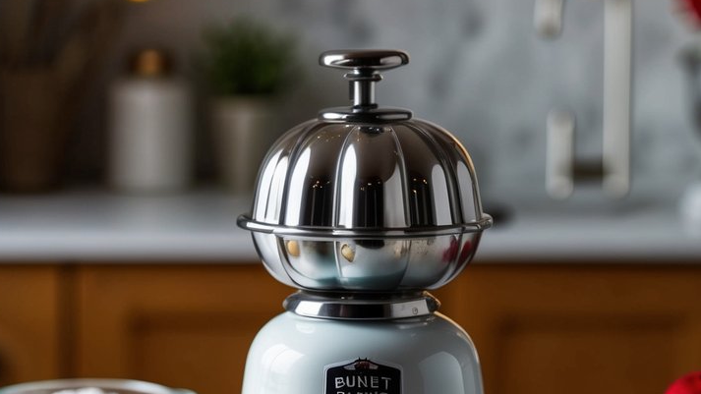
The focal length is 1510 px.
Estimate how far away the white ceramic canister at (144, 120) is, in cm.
295.5
